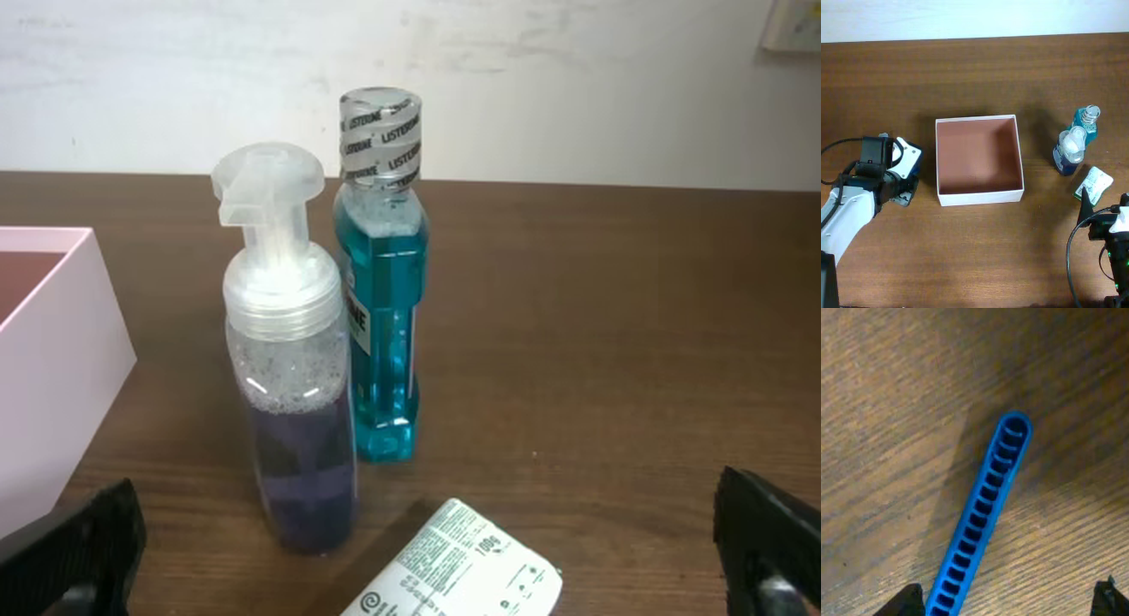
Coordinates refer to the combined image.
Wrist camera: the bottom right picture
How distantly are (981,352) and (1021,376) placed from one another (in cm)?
1.5

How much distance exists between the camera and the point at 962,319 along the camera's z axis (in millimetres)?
127

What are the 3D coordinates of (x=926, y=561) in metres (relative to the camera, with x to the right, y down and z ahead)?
(-0.016, 0.033, 0.128)

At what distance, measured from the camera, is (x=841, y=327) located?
0.132 m

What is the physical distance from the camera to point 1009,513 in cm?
12.5

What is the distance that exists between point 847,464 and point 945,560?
0.045 metres

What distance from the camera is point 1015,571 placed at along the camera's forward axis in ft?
0.409

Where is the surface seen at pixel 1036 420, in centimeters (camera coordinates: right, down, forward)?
(2.0, -1.4, 12.3)

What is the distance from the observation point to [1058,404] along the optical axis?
12.3cm

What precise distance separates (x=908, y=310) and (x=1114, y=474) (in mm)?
86

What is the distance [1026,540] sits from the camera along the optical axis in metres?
0.124

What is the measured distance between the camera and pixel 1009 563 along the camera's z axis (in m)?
0.125

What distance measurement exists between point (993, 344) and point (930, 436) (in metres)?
0.037

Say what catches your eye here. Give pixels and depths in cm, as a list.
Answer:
- blue comb (981, 521): 12.3 cm

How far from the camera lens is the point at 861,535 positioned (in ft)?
0.430
